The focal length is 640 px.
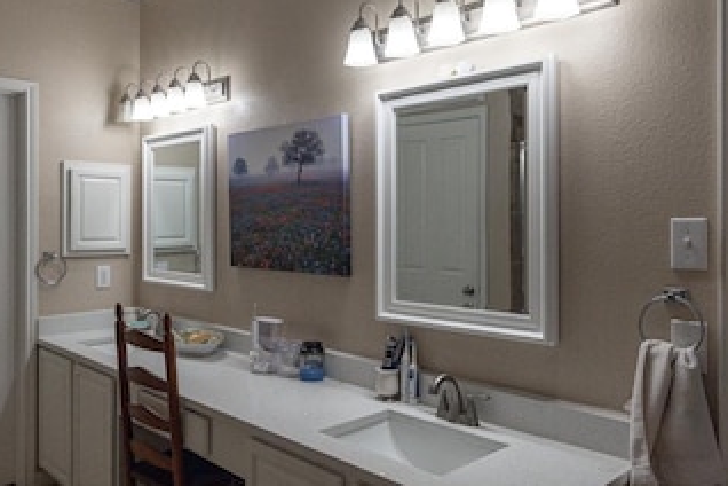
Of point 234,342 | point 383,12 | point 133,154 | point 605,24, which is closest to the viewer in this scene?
point 605,24

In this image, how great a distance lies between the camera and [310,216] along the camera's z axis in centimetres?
260

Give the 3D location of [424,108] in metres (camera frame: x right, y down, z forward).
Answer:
(0.20, -0.47, 2.17)

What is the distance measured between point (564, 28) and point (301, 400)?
4.83ft

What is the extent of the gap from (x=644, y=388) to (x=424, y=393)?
74 centimetres

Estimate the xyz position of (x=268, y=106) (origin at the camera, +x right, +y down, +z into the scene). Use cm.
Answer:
(-43, -61, 278)

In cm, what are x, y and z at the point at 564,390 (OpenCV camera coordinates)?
(56, 41, 190)

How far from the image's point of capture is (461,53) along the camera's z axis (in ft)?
6.78

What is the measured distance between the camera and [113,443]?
2657 mm

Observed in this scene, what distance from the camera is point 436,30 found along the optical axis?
1.99m

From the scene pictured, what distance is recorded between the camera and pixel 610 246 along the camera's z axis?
5.87ft

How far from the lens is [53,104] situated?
10.7 ft

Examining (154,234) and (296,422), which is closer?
(296,422)

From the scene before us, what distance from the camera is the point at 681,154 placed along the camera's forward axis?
5.42 feet

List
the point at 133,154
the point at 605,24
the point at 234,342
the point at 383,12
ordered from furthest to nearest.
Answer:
the point at 133,154 > the point at 234,342 > the point at 383,12 > the point at 605,24

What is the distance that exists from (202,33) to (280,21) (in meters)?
0.63

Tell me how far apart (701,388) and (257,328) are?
1652 mm

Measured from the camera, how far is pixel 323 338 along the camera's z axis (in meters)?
2.61

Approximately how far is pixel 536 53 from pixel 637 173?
0.46 meters

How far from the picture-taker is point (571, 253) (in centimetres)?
186

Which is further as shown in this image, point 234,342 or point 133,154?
point 133,154

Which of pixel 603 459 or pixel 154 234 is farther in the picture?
pixel 154 234

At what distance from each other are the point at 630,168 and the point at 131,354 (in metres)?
2.34
